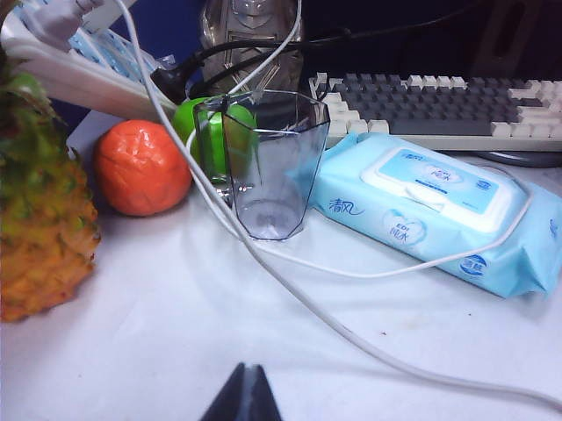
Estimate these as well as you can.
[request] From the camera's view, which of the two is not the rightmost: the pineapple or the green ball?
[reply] The pineapple
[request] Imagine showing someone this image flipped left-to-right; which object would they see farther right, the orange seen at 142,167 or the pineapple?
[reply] The pineapple
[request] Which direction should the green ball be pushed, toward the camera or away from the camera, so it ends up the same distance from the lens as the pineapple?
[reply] Toward the camera
